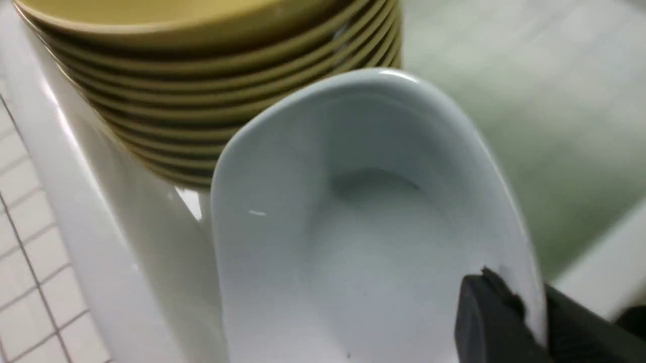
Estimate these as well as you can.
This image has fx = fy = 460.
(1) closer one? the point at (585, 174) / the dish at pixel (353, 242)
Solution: The dish at pixel (353, 242)
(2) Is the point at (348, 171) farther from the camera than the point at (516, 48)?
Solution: No
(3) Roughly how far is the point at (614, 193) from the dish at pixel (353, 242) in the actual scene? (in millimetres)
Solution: 300 mm
